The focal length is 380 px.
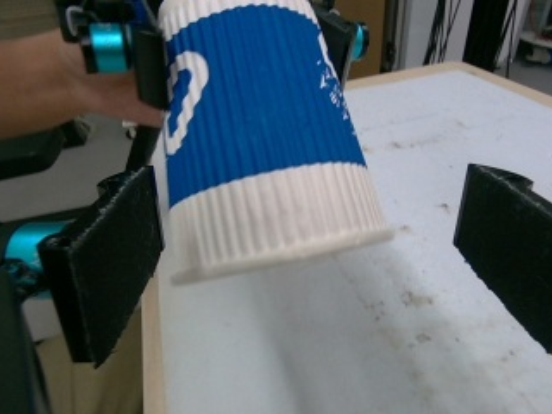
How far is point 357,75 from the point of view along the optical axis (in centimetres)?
202.6

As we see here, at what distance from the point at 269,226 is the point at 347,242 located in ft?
0.070

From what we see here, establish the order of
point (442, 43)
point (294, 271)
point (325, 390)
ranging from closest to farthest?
point (325, 390)
point (294, 271)
point (442, 43)

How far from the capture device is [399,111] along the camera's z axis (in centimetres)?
51.2

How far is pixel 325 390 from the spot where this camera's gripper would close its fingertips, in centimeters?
14.7

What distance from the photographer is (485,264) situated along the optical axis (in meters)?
0.095

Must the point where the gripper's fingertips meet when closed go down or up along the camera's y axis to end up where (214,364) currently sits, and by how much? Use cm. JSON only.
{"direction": "down", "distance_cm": 9.4}

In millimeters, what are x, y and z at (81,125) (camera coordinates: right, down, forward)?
(-1143, -483, 2208)

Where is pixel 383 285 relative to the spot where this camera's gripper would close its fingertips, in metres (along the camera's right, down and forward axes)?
(0.069, 0.051, 0.163)

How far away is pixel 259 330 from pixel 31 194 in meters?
1.879

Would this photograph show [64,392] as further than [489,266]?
Yes

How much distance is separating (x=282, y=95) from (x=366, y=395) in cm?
18.2

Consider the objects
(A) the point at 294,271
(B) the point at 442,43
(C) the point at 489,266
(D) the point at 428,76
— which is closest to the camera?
(C) the point at 489,266

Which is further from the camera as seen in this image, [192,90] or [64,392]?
[64,392]

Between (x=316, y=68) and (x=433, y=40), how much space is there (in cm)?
132.4

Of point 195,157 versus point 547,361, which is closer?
point 195,157

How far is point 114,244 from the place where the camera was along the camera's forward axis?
80 millimetres

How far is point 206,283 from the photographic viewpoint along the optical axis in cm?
29.4

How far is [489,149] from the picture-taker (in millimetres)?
411

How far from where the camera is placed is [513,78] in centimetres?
226.7

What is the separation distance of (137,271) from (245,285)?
0.204 meters

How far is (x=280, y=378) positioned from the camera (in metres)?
0.227

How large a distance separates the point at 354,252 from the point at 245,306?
98 millimetres

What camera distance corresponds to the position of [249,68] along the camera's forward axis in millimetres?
108

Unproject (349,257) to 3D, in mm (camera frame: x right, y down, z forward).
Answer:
(59, 41, 301)

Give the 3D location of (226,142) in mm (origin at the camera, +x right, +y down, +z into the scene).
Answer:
(-14, -18, 106)

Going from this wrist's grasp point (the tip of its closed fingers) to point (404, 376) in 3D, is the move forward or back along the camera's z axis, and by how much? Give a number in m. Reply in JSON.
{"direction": "forward", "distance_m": 0.108}
